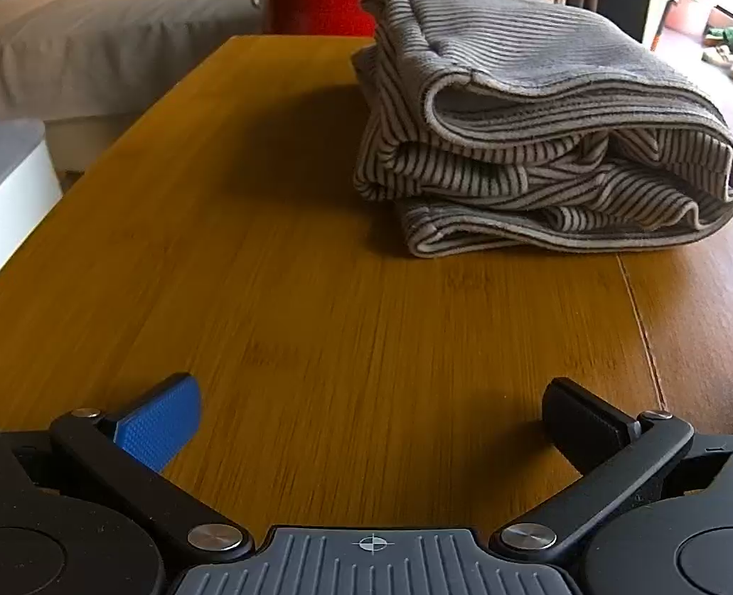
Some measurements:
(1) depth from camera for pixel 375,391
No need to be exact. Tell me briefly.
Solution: About 164 mm from the camera.
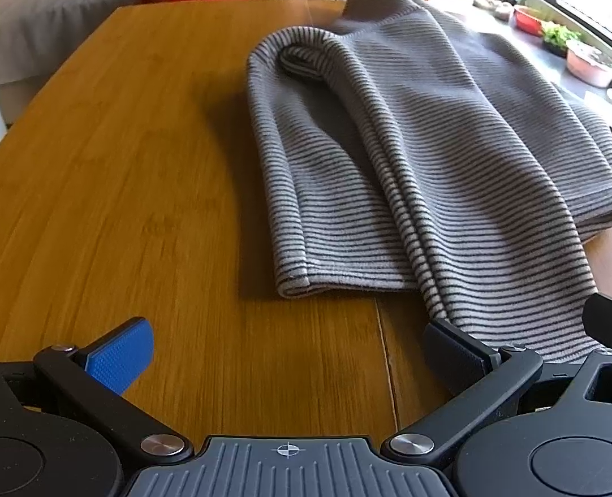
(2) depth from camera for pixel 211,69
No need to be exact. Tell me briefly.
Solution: About 351 mm from the camera.
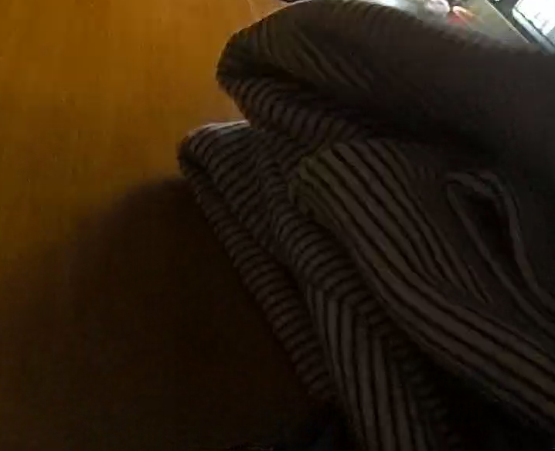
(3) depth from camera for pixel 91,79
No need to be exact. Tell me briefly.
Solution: About 247 mm from the camera.
